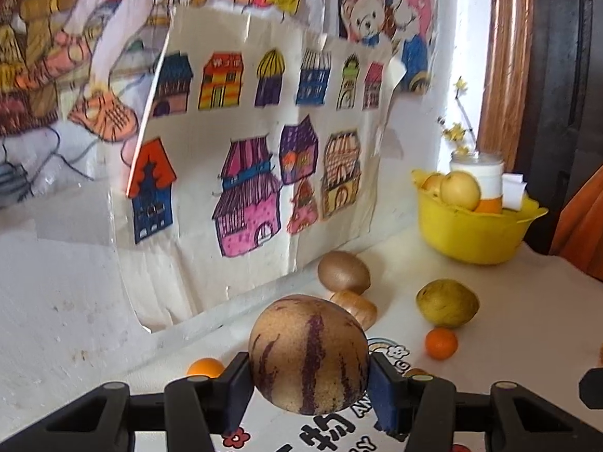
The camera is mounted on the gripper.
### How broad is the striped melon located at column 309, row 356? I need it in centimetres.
Looks like 4.4 cm.

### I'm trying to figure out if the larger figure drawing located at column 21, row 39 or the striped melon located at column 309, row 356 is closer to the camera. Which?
The closer one is the striped melon.

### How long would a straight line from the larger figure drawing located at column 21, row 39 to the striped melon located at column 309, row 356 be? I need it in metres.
0.249 m or so.

